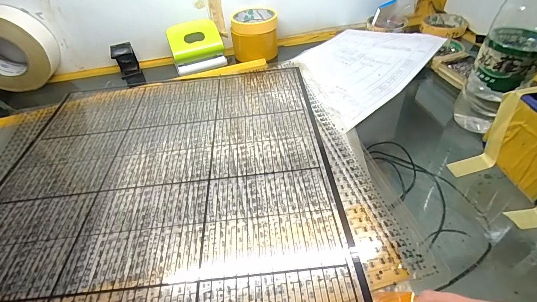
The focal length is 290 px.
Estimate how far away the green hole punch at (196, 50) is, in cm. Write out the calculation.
Opposite edges: (171, 52), (222, 39)
True span ≈ 10.2 cm
Apparent span = √((222 − 171)² + (52 − 39)²) = 53 px
Depth = focal length × true span / apparent span = 290 × 10.2 / 53 = 55.8 cm
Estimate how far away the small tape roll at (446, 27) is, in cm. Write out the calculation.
Opposite edges: (421, 22), (466, 28)
True span ≈ 9.9 cm
Apparent span = √((466 − 421)² + (28 − 22)²) = 45 px
Depth = focal length × true span / apparent span = 290 × 9.9 / 45 = 63.8 cm
